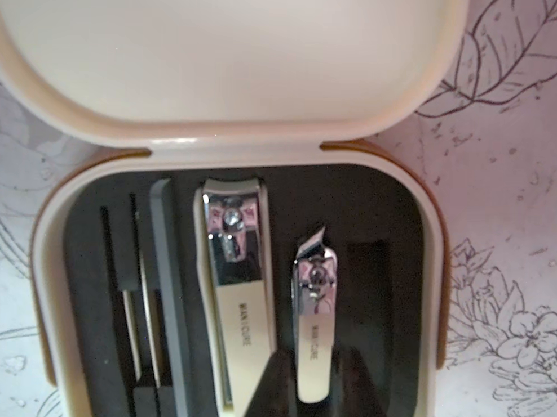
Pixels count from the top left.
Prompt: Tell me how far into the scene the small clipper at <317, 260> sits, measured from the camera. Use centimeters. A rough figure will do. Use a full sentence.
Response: Looking through the camera, the small clipper at <317, 260> is about 10cm away.

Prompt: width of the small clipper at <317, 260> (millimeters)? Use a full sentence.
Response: A grasp on the small clipper at <317, 260> requires a jaw opening of about 12mm.

